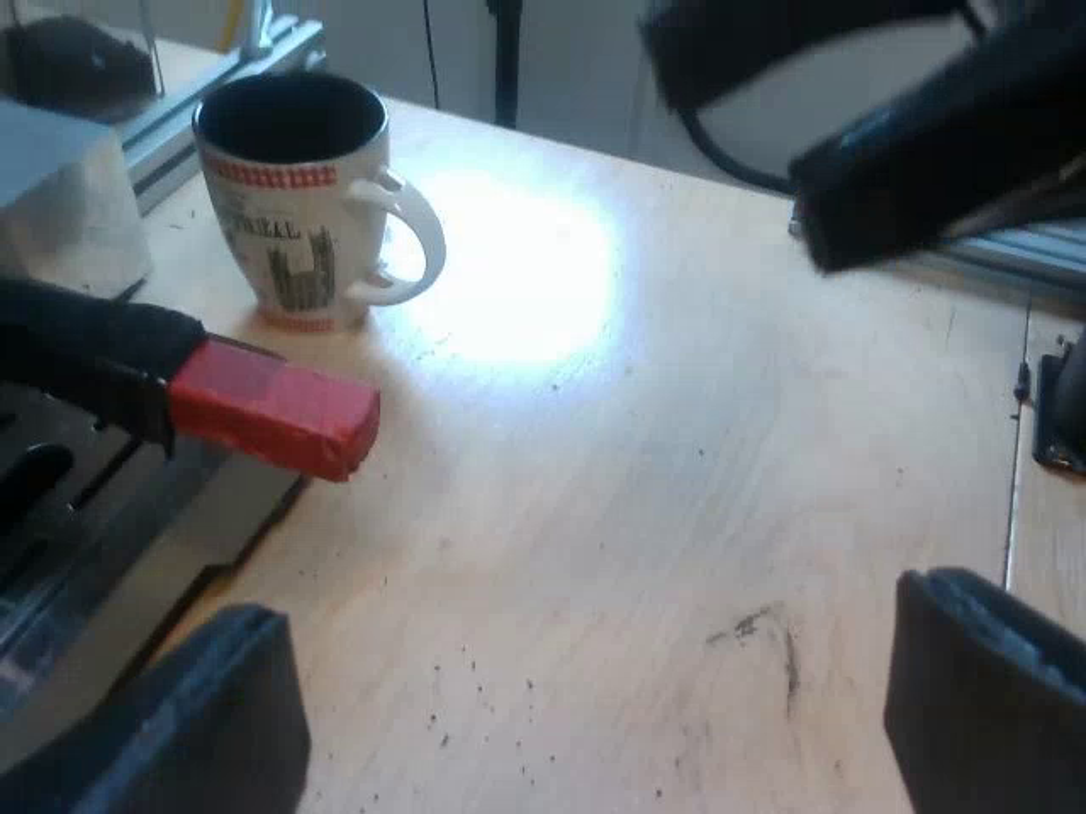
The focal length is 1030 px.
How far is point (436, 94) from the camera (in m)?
1.169
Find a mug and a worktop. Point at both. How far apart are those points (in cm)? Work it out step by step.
Mug: at (306, 195), depth: about 42.6 cm
Worktop: at (679, 509), depth: about 43.0 cm
Difference in the image plane: about 20.2 cm
Depth difference = 43.0 - 42.6 = 0.4 cm
Total distance = sqrt(difference in the image plane^2 + depth difference^2) = sqrt(20.2^2 + 0.4^2) = 20.2 cm
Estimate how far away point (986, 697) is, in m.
0.093
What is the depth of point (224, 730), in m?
0.100
